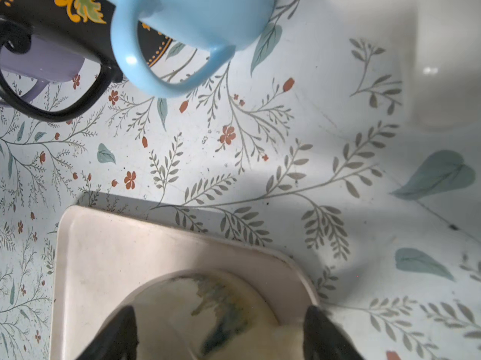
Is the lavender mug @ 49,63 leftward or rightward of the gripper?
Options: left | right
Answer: left
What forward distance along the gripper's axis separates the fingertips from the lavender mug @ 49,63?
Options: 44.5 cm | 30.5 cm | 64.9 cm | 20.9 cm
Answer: 20.9 cm
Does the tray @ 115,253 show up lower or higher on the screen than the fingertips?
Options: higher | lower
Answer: higher
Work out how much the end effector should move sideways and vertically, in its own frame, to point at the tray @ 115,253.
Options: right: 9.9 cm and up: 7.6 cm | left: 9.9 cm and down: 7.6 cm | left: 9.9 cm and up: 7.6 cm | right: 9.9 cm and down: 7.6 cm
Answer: left: 9.9 cm and down: 7.6 cm
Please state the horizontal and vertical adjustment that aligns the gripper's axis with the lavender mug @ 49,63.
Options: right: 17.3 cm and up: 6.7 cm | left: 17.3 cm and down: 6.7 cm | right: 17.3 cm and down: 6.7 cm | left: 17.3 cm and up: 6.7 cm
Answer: left: 17.3 cm and up: 6.7 cm
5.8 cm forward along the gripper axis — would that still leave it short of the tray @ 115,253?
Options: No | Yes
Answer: Yes
